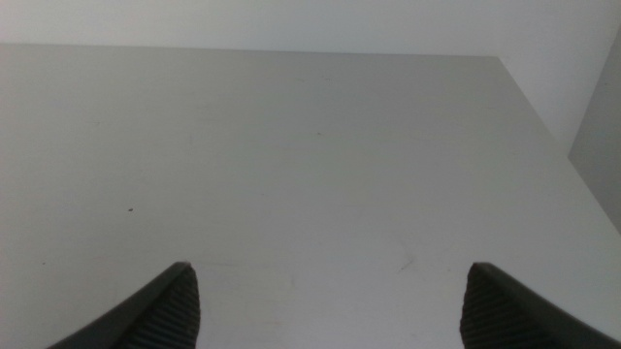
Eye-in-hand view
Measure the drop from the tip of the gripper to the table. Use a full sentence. To bring its tips level with the table, the hand must descend 13.2cm.
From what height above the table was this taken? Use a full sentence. The lens's height over the table is 22.7cm.
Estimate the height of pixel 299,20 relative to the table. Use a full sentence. Measured up from the table, pixel 299,20 is at 4.2cm.
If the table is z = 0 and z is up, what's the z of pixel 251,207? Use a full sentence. Measured up from the table, pixel 251,207 is at 0.0cm.
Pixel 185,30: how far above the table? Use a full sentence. Measured up from the table, pixel 185,30 is at 2.2cm.
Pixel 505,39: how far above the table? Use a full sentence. Measured up from the table, pixel 505,39 is at 2.4cm.
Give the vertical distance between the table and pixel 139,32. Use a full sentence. Pixel 139,32 is 1.6cm above the table.
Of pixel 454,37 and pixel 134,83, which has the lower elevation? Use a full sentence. The one that's lower is pixel 134,83.
